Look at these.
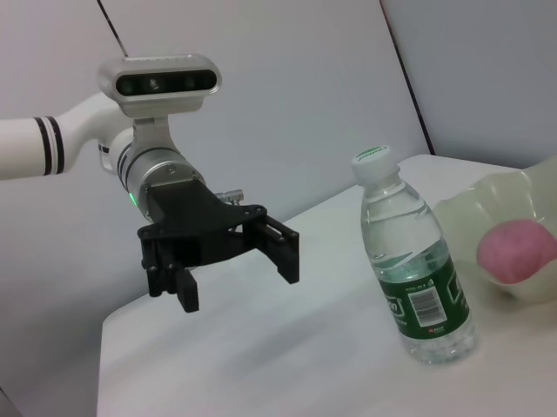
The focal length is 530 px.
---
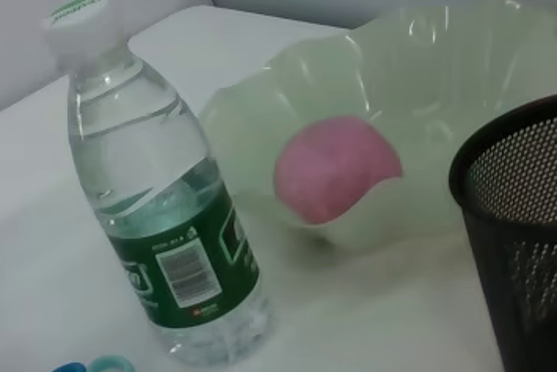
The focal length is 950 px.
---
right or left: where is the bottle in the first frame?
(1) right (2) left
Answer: 1
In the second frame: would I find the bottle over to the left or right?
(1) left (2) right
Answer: 1
